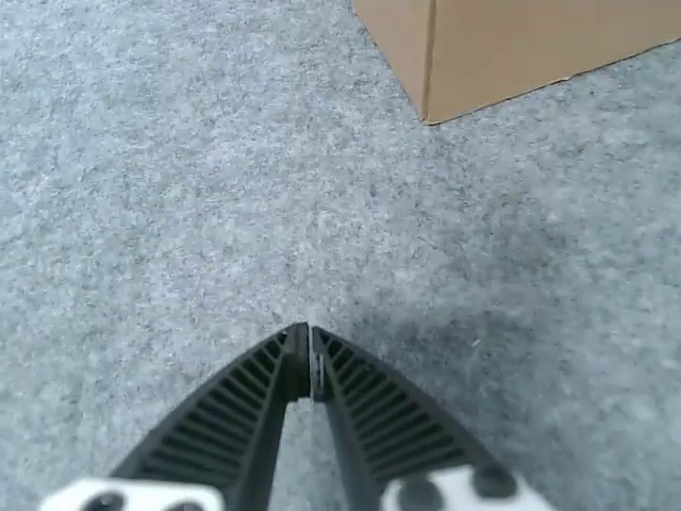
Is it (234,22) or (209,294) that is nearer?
(209,294)

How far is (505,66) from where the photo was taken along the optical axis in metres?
0.200

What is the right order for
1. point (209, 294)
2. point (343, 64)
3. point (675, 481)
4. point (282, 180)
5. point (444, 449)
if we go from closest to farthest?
point (444, 449)
point (675, 481)
point (209, 294)
point (282, 180)
point (343, 64)

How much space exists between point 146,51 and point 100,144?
0.061 meters

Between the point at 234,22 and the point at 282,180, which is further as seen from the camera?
the point at 234,22

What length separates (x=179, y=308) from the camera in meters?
0.183

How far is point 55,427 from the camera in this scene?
168 mm

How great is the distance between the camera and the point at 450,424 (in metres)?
0.088

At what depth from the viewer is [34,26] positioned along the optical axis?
0.270 meters

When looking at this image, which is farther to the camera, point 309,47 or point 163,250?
point 309,47

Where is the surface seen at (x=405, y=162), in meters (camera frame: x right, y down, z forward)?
(0.028, -0.039, 0.203)

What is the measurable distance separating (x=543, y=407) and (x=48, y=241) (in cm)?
20.1

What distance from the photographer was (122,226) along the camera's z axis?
20.1cm

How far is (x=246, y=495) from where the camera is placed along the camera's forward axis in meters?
0.075

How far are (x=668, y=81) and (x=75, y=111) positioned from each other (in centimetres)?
27.3

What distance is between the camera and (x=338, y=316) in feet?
0.576

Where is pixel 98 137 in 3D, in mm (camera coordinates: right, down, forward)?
(-112, -55, 226)

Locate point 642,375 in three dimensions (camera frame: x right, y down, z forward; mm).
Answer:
(99, 39, 157)

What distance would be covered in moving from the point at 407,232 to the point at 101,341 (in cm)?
12.2

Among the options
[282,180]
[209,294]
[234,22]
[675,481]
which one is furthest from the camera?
[234,22]

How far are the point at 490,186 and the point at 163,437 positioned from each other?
15.4 cm

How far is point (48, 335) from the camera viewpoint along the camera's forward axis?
0.183m
